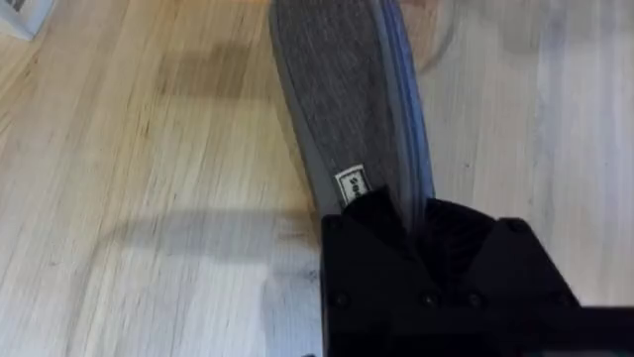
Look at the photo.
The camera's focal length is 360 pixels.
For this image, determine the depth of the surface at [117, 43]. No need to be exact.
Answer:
25 cm.
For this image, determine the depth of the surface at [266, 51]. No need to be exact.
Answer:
27 cm.
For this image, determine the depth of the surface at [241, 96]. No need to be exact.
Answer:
26 cm.
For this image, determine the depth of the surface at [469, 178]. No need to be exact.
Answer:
27 cm.
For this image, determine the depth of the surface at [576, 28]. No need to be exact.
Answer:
31 cm.
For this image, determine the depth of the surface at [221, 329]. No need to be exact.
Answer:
23 cm.
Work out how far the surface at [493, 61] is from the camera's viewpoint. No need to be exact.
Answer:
29 cm.
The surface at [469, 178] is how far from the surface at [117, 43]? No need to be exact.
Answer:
27 cm.
